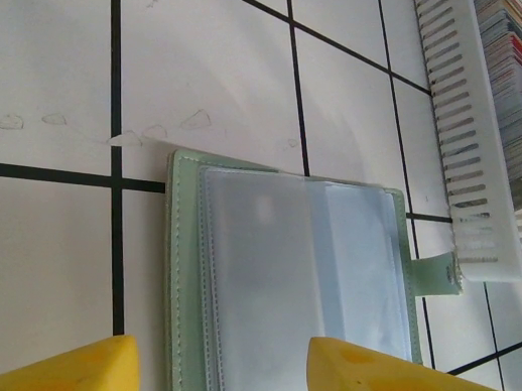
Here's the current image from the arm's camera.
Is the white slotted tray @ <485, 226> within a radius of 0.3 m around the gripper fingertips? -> yes
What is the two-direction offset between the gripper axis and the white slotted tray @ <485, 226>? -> right 0.177 m; down 0.054 m
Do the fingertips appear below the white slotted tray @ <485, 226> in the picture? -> yes
